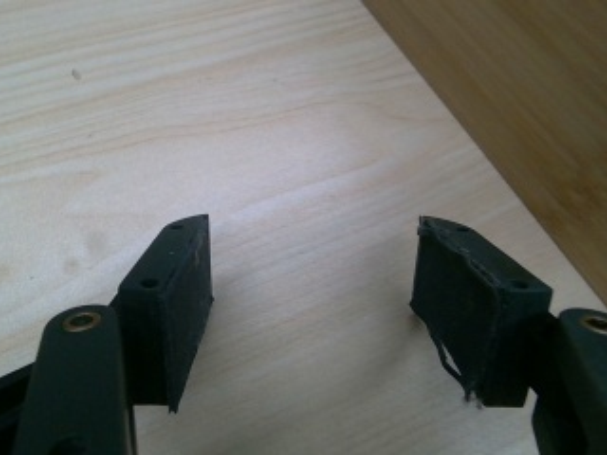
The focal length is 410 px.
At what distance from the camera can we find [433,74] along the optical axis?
0.144 meters

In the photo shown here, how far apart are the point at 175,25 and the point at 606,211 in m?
0.152

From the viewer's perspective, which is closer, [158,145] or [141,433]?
[141,433]

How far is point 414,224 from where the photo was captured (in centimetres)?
12.3

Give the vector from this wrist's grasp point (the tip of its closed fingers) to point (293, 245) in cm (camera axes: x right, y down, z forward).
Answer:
(-0.6, -0.2, 0.3)

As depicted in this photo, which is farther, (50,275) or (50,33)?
(50,33)

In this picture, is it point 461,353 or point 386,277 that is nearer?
point 461,353

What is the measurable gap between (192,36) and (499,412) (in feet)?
0.507

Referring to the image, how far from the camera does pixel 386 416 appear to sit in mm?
99

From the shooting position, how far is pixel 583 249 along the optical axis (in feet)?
0.380

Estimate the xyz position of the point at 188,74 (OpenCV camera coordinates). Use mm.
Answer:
(-41, -54, 143)

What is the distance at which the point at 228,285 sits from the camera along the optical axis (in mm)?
110

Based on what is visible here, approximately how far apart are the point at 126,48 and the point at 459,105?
12.0 centimetres

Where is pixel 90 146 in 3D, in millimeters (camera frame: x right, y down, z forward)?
(-68, -26, 127)

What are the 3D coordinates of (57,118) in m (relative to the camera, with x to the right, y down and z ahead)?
(-0.081, -0.036, 0.131)

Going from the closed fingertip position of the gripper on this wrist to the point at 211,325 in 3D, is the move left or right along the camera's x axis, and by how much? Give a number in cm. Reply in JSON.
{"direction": "left", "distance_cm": 2.7}

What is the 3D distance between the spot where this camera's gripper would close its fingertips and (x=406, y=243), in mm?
27

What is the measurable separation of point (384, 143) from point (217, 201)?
0.057 m

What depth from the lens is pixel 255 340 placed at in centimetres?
10.4

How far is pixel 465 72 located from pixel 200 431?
12.7 centimetres

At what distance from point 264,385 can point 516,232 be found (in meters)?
0.085

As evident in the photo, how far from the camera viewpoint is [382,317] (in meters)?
0.110

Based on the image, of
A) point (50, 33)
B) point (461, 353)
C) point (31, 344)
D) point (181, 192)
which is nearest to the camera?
point (461, 353)

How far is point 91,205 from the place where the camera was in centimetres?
11.8

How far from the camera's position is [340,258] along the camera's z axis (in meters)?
0.116

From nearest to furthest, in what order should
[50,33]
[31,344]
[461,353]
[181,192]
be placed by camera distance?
[461,353] → [31,344] → [181,192] → [50,33]

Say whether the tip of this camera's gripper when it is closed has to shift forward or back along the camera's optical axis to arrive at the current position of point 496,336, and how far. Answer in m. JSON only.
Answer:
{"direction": "back", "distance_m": 0.044}
